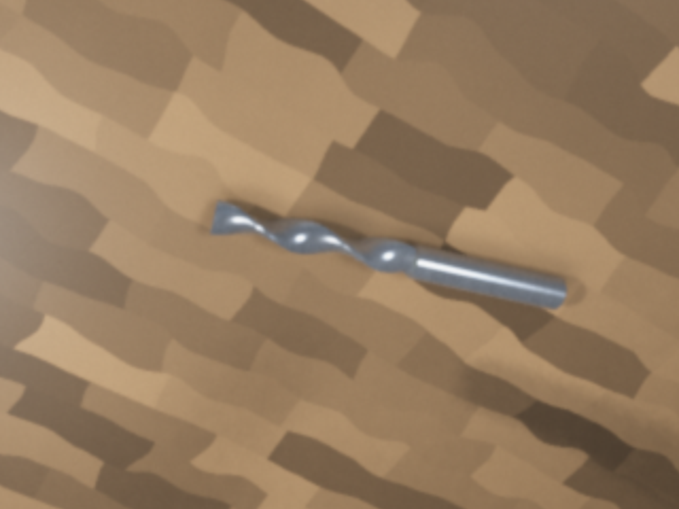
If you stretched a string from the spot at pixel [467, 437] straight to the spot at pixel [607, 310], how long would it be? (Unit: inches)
~1.9 inches
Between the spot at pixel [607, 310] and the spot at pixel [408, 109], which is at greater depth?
The spot at pixel [607, 310]
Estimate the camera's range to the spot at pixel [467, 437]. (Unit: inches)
~8.3 inches
